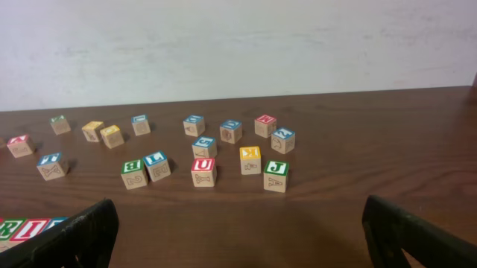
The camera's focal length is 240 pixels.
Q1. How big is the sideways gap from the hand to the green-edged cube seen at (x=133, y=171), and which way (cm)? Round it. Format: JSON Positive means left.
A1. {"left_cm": 15}

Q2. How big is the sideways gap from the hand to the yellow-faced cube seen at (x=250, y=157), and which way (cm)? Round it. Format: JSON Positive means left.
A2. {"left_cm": -2}

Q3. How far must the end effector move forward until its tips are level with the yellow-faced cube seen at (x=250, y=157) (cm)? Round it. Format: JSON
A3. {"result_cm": 24}

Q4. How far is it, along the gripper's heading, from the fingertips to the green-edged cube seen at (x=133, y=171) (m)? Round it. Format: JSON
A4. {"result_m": 0.22}

